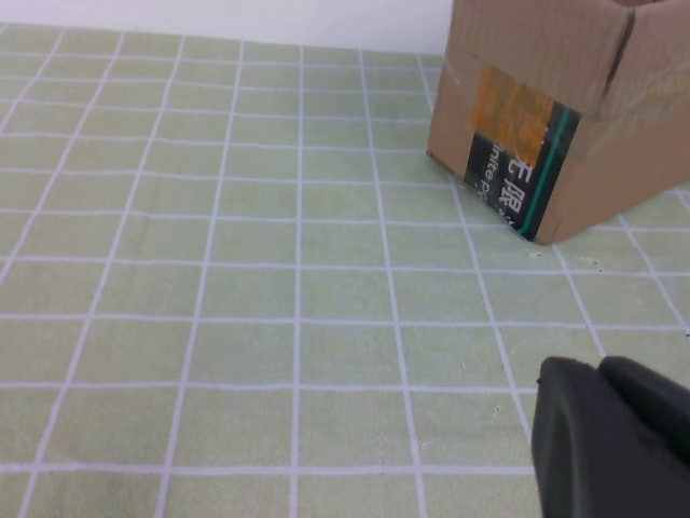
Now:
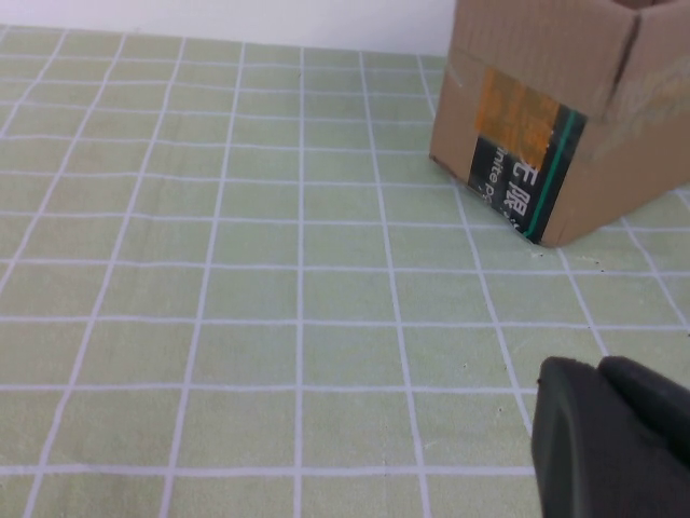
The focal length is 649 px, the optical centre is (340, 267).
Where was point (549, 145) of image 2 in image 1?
[543, 142]
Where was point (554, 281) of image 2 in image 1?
[552, 280]
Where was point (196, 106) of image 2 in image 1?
[195, 104]
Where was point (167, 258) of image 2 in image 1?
[165, 256]
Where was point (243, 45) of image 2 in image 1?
[242, 44]
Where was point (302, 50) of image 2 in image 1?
[301, 48]
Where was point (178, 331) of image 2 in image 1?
[175, 330]
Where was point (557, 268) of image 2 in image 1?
[556, 267]
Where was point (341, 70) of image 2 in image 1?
[340, 69]
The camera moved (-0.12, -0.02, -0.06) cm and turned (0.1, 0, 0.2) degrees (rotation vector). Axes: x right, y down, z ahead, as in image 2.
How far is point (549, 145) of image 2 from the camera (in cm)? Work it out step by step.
Same point in image 1: (543, 142)
Lens distortion: small
Corrected for the turn = (543, 142) rotated by (-0.1, 0, -0.2) degrees = (542, 142)
Parallax in x = 542 - 549 = -7 px, too small to triangulate
Depth by eye ~ 36.6 cm
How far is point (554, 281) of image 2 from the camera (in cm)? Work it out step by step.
Same point in image 1: (552, 280)
Lens distortion: small
Corrected for the turn = (552, 280) rotated by (-0.1, 0, -0.2) degrees = (552, 280)
Parallax in x = 552 - 554 = -2 px, too small to triangulate
Depth by eye ~ 37.3 cm
